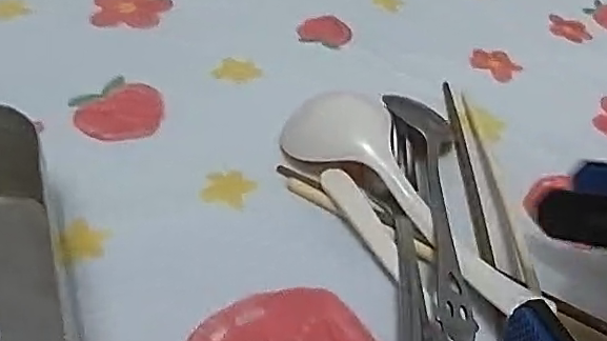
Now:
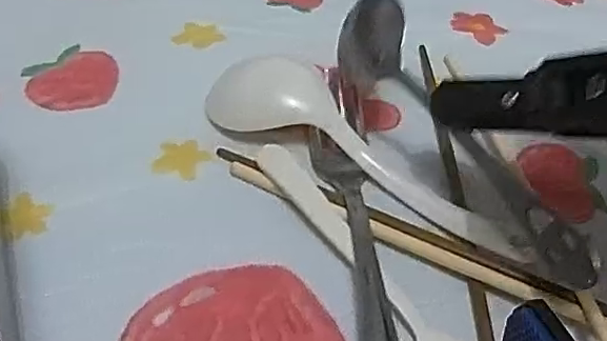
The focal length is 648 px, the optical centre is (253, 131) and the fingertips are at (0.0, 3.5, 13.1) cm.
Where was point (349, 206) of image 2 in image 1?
[397, 227]
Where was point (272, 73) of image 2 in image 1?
[342, 108]
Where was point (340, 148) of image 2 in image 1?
[379, 176]
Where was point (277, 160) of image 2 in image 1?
[339, 184]
